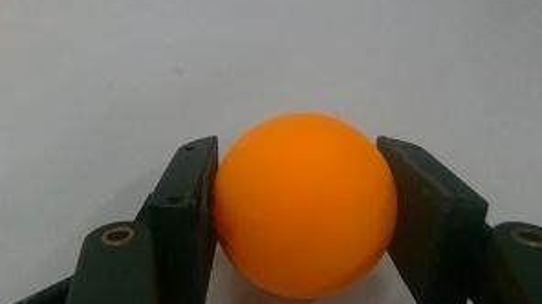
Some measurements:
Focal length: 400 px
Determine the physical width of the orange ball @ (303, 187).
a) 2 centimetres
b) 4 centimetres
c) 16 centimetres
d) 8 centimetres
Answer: b)
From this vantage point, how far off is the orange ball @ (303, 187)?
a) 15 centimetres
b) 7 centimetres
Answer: b)
